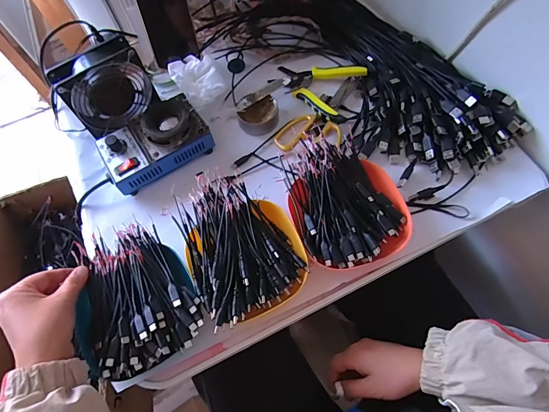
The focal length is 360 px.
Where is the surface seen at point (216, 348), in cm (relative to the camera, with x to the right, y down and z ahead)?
(-6.7, 16.4, 41.1)

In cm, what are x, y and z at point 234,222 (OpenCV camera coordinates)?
(-4.8, 2.0, 43.0)

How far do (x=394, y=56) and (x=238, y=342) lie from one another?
47.6 centimetres

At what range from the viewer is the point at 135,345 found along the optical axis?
1.230 feet

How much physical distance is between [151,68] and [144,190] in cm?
22.4

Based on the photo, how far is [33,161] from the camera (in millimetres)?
1200

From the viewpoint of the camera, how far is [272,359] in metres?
0.497

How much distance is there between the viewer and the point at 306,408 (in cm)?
49.1

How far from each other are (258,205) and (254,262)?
3.18 inches

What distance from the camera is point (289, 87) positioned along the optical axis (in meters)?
0.567

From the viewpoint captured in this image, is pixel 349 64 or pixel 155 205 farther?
pixel 349 64

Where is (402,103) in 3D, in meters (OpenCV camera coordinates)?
(0.182, -0.146, 0.509)

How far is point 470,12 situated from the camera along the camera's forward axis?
0.479 metres

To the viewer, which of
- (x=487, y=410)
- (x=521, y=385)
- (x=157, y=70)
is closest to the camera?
(x=487, y=410)

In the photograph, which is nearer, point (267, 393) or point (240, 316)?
point (240, 316)

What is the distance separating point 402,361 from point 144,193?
15.73 inches

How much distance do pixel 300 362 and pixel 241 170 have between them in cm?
29.0

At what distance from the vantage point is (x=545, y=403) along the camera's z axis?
33.0cm

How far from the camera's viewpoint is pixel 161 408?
2.639ft

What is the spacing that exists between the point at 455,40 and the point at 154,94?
459 millimetres

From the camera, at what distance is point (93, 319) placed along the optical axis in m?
0.401

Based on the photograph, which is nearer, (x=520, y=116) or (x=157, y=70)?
(x=520, y=116)

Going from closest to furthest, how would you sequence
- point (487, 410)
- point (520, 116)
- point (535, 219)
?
point (487, 410) < point (520, 116) < point (535, 219)
